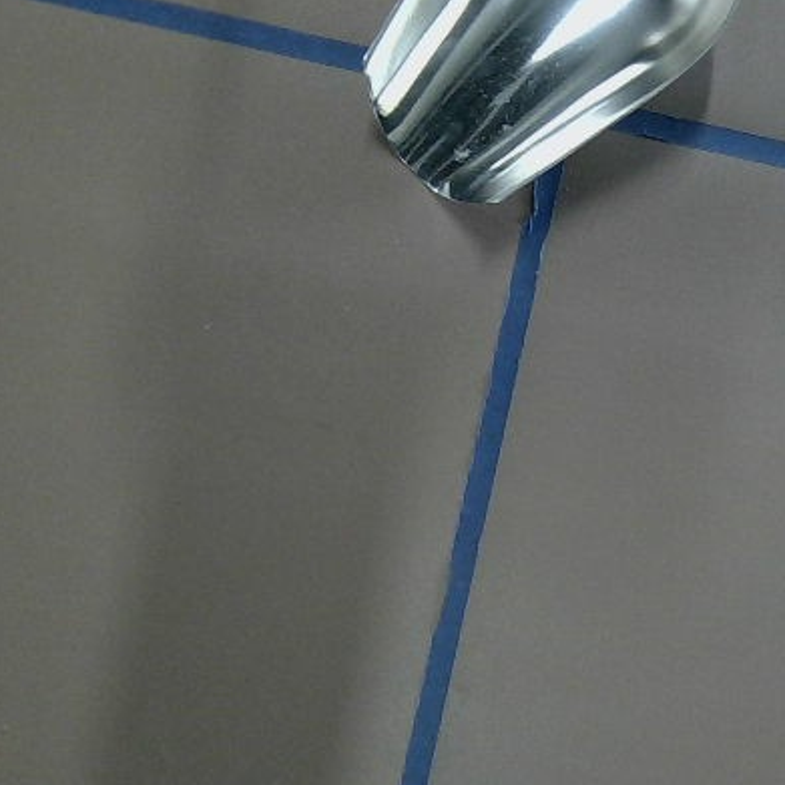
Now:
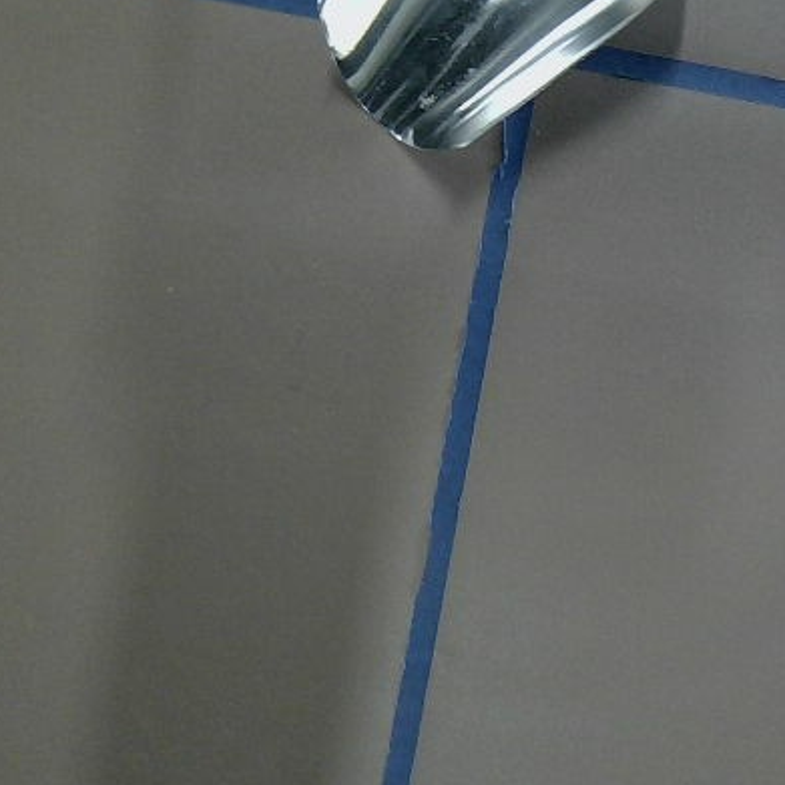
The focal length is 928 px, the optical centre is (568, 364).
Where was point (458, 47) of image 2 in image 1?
[496, 105]
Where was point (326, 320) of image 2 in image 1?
[356, 361]
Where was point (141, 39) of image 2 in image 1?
[189, 85]
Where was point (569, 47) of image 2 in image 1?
[603, 109]
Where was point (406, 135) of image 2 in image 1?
[442, 188]
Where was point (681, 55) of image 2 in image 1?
[707, 119]
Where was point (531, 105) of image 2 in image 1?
[564, 163]
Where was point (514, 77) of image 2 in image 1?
[549, 136]
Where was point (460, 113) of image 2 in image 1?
[496, 169]
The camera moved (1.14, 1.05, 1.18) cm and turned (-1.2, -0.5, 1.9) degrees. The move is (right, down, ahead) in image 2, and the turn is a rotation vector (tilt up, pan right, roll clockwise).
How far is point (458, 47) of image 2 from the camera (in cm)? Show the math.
Match in image 1: (496, 105)
Lens distortion: small
With the camera's turn undone = (496, 105) rotated by (1.2, 0.5, -1.9) degrees = (495, 87)
Shift in y = 87 − 47 = 40 px
Pixels from centre = 87 − 364 = -277 px
Depth = (focal length × move down − pixels from centre × move ahead) / shift = (928 × 1.05 − (-277) × 1.18) / 40 = (974.4 − (-326.86)) / 40 = 1301.26 / 40 = 32.5 cm
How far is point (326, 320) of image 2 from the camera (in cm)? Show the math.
Match in image 1: (356, 361)
Lens distortion: small
With the camera's turn undone = (356, 361) rotated by (1.2, 0.5, -1.9) degrees = (364, 348)
Shift in x = 364 − 326 = 38 px
Pixels from centre = 364 − 568 = -204 px
Depth = (focal length × move right − pixels from centre × move ahead) / shift = (928 × 1.14 − (-204) × 1.18) / 38 = (1057.92 − (-240.72)) / 38 = 1298.64 / 38 = 34.2 cm
